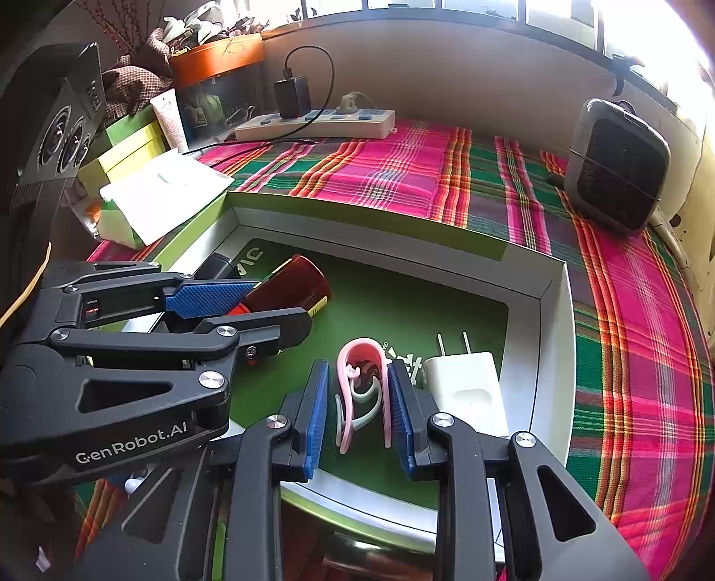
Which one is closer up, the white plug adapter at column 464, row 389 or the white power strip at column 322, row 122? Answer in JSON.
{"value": "white plug adapter"}
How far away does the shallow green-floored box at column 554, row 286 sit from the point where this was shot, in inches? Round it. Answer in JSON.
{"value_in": 5}
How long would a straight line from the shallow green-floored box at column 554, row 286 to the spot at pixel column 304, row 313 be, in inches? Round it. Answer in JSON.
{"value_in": 5}
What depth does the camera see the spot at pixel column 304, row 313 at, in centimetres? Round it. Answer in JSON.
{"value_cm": 12}
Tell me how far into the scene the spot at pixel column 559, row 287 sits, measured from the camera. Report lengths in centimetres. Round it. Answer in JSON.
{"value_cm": 12}
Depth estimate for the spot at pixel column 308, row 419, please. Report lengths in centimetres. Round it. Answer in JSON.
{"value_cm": 8}
